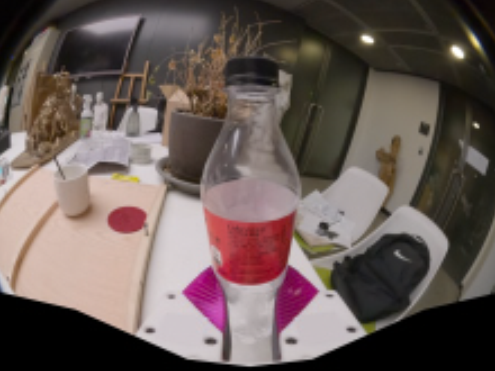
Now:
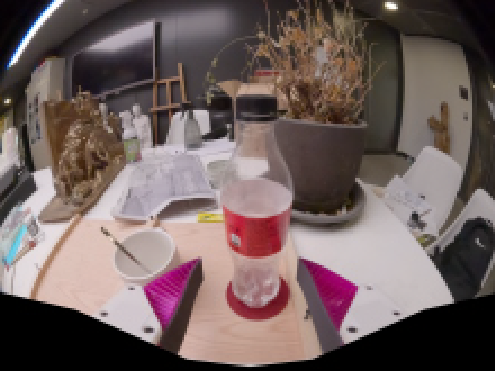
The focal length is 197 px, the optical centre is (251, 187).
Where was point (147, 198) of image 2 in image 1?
[85, 161]
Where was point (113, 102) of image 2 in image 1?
[83, 84]
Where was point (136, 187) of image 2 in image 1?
[80, 154]
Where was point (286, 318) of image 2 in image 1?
[136, 234]
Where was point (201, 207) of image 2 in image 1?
[116, 171]
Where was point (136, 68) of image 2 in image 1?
[111, 57]
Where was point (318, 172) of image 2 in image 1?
[192, 151]
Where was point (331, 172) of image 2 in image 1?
[202, 152]
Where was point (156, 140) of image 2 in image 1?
[108, 128]
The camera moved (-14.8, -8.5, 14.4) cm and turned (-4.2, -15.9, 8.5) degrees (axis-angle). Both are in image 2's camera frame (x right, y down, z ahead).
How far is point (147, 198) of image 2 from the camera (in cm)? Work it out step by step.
Match in image 1: (85, 161)
Lens distortion: too large to triangulate
Depth by eye: about 47.2 cm
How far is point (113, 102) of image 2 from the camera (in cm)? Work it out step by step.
Match in image 1: (83, 84)
Lens distortion: too large to triangulate
Depth by eye: about 190.2 cm
